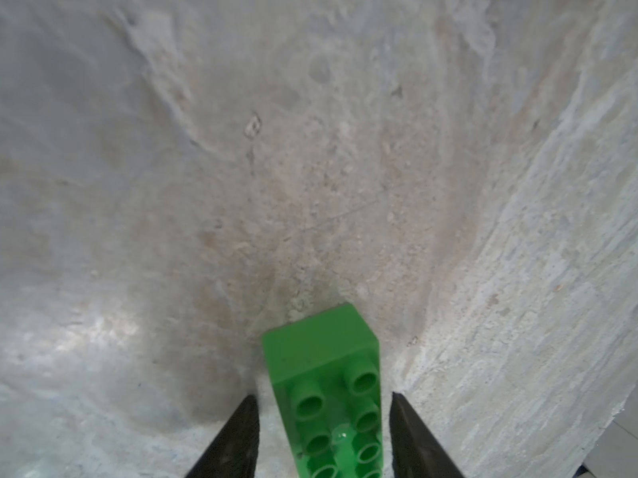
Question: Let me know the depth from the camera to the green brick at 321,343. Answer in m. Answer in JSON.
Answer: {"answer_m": 0.077}

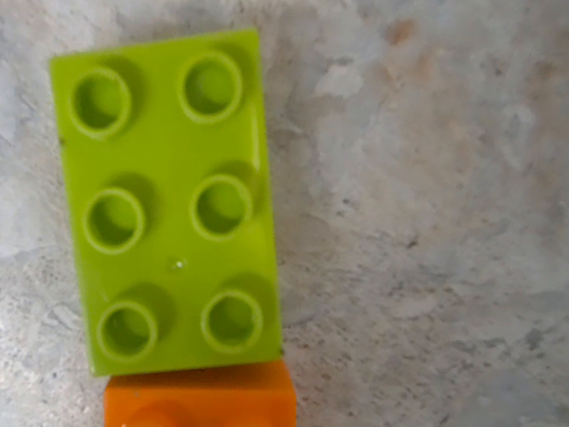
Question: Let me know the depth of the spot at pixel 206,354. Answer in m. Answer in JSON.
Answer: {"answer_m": 0.077}

